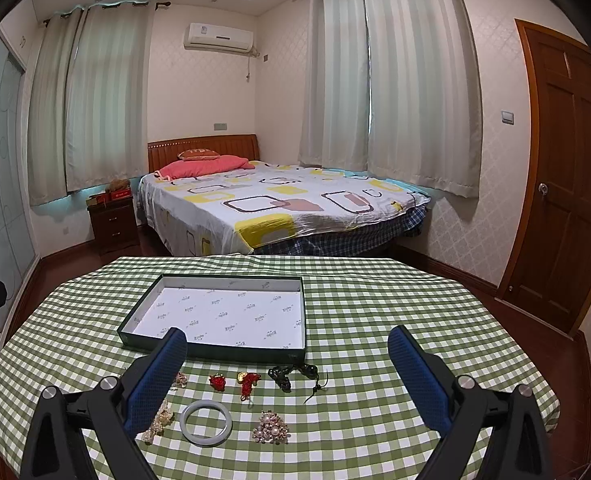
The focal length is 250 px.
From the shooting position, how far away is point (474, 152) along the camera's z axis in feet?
3.986

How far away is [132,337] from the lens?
0.330 metres

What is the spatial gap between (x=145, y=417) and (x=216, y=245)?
81.9cm

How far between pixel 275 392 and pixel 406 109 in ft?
6.022

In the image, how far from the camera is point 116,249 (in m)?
1.893

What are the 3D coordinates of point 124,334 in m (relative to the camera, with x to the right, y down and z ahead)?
(-0.293, 0.156, 0.329)

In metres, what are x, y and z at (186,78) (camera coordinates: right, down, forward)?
(-1.198, -1.876, 2.194)

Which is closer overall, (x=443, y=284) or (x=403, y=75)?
(x=443, y=284)

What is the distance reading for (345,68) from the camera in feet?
5.651

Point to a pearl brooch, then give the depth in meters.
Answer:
(271, 428), 0.230 meters

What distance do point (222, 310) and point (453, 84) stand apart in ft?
5.900

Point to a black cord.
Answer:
(289, 376)

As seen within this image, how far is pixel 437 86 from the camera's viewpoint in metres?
1.244

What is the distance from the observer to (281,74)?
2401 millimetres

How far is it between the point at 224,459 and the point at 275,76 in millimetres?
3161

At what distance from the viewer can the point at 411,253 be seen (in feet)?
5.950

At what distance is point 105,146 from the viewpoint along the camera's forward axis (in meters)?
1.783

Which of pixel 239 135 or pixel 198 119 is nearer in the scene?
pixel 198 119

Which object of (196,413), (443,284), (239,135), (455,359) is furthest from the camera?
(239,135)
